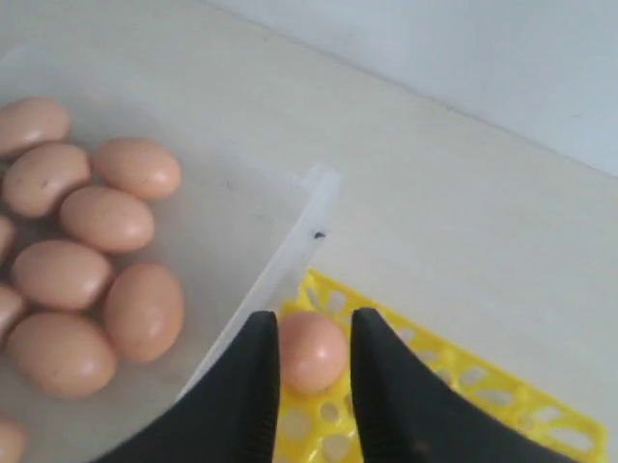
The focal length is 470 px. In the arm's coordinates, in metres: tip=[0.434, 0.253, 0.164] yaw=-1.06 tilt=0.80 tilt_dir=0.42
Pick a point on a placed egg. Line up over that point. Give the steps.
Placed egg: at (311, 349)
Spot straight below the gripper: (271, 398)
Error right in the picture ≈ 0.015 m
Error up in the picture ≈ 0.019 m
Picture right, in the arm's axes = (cos(yaw), sin(yaw)) = (cos(-1.06), sin(-1.06)) = (0.489, -0.872)
Picture up, in the arm's axes = (-sin(yaw), cos(yaw)) = (0.872, 0.489)
Move = error right × picture right + error up × picture up = 0.015 × (0.489, -0.872) + 0.019 × (0.872, 0.489) = (0.024, -0.004) m
Goal = tip + move = (0.434, 0.253) + (0.024, -0.004) = (0.458, 0.249) m
Distance to move = √(0.024² + (-0.004)²) = 0.024 m
Lined up before moving (within 0.02 m)? 0.024 ≥ 0.02, so no
